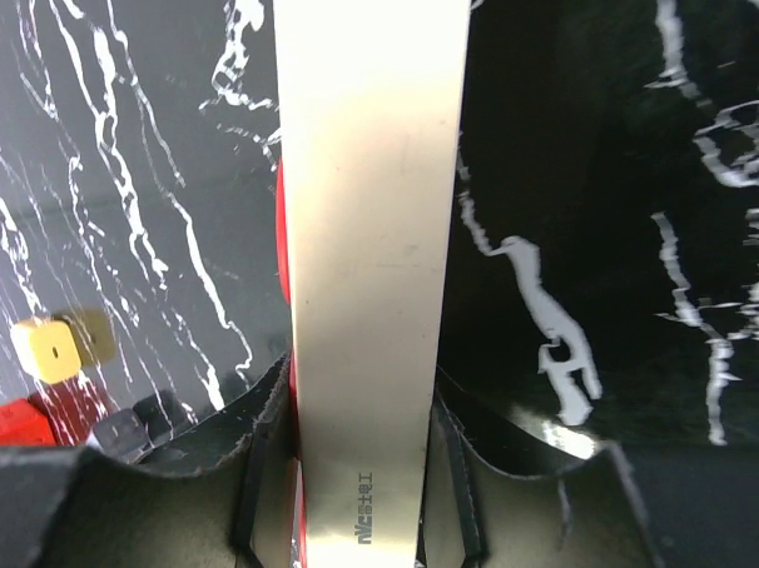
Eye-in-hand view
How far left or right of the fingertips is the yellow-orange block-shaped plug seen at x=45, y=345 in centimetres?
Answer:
22.4 centimeters left
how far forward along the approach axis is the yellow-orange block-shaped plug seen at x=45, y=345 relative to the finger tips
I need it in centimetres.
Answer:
about 11.8 centimeters
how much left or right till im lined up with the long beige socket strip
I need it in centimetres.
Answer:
0.3 centimeters right
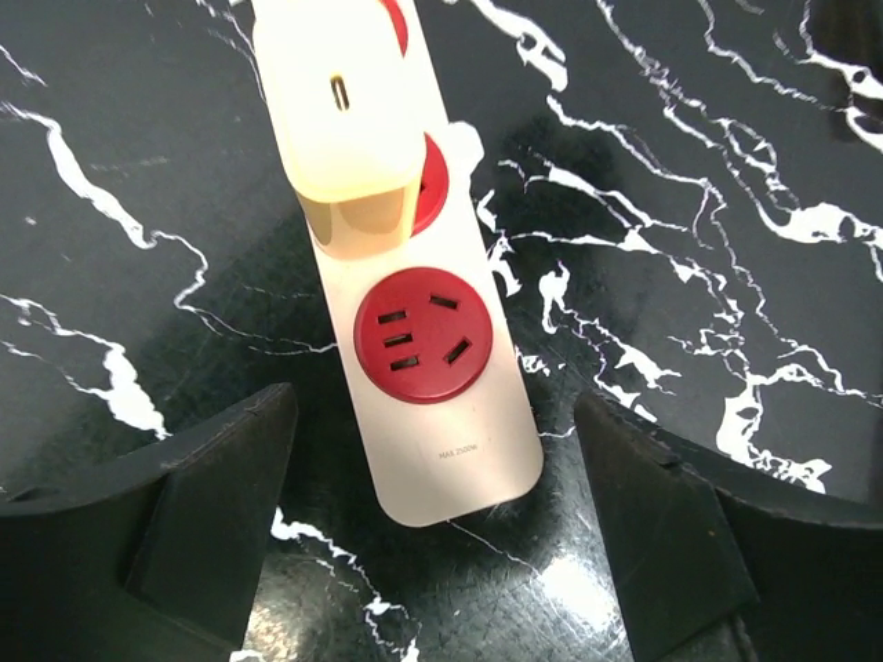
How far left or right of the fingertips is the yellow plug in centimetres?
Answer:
1.7 centimeters left
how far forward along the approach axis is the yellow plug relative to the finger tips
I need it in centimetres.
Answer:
about 1.5 centimeters
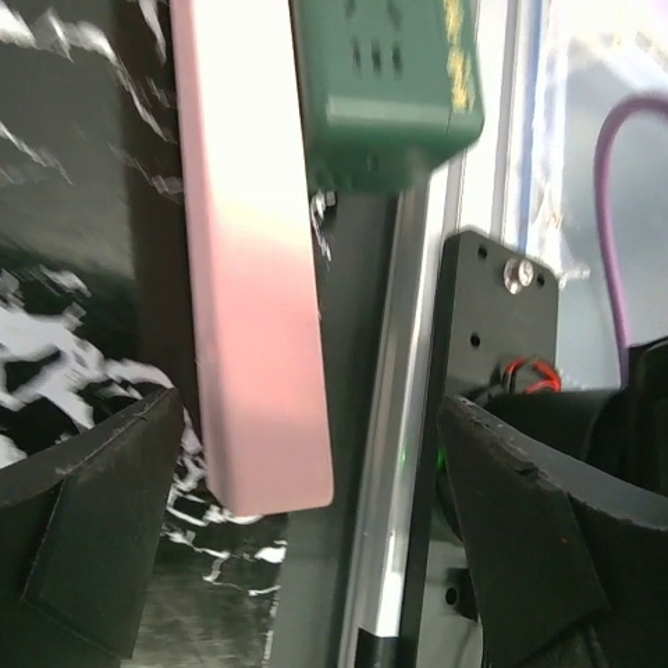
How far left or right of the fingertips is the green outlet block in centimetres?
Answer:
2.2 centimeters right
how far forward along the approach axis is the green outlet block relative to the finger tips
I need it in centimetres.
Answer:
about 6.7 centimeters
